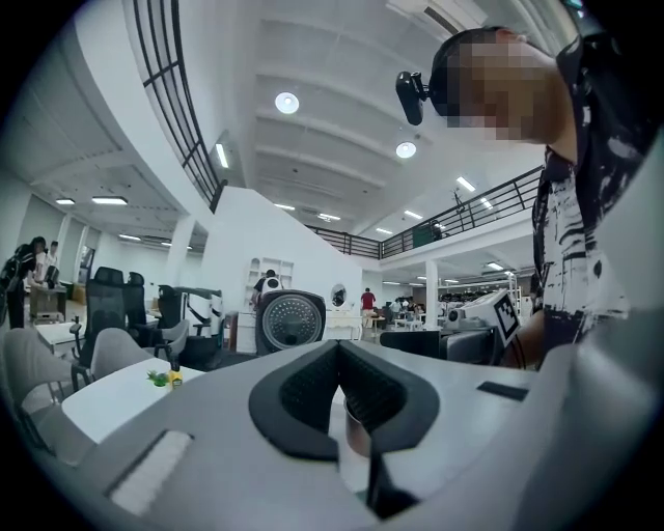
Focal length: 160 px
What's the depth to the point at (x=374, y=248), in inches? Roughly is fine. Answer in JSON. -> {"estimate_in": 261}
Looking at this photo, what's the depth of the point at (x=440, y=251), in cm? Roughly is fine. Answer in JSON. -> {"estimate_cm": 374}
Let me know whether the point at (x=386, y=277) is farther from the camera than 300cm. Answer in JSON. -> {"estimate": true}
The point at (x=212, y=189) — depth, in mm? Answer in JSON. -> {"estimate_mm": 3334}
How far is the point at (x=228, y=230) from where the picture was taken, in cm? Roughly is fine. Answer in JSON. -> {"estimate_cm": 326}
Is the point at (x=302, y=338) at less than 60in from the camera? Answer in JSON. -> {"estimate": true}
